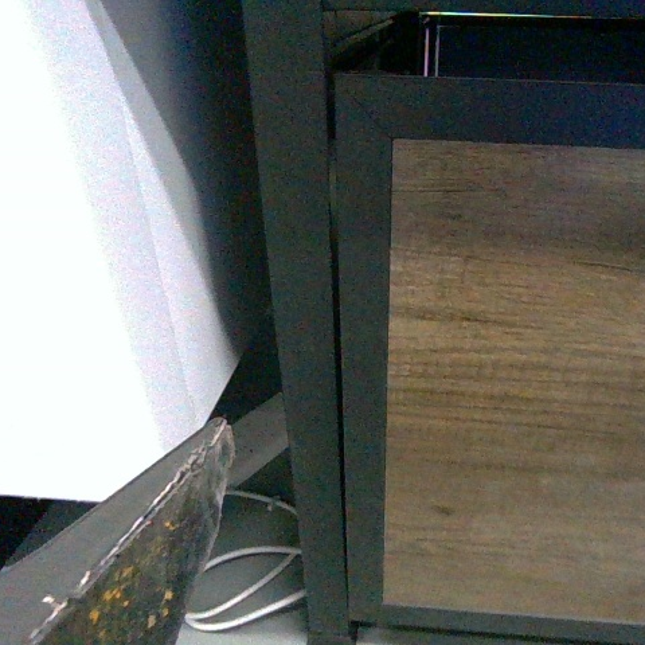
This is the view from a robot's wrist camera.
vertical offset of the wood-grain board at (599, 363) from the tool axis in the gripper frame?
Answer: Down 10.8 centimeters
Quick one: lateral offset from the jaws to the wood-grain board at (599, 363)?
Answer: Right 11.3 centimeters
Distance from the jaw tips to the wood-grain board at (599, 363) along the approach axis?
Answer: 18.9 centimeters
